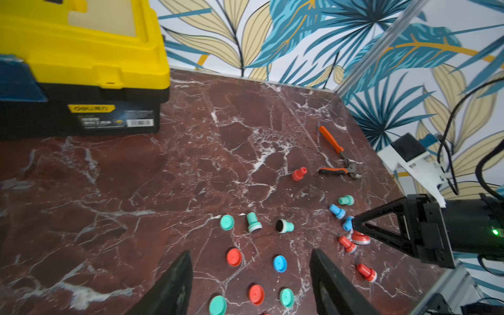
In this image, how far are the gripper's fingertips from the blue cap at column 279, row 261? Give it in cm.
29.5 centimetres away.
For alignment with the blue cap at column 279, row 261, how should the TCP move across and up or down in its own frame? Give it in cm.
The in-plane displacement from the gripper axis to the blue cap at column 279, row 261 amounts to 5.4 centimetres right and 24.2 centimetres down.
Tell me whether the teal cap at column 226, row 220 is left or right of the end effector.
Pretty sure it's left.
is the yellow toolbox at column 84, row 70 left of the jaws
yep
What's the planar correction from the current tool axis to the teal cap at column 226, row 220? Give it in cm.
Move the gripper 4.9 centimetres left and 17.2 centimetres down.
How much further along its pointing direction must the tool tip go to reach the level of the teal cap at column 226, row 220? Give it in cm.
The teal cap at column 226, row 220 is 19.3 centimetres ahead.
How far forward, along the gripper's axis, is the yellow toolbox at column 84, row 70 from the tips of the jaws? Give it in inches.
Still 6.9 inches.
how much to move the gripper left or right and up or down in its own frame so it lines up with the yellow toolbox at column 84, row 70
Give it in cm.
Go 20.5 centimetres left and 7.9 centimetres up.
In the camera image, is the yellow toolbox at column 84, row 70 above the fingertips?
Yep.
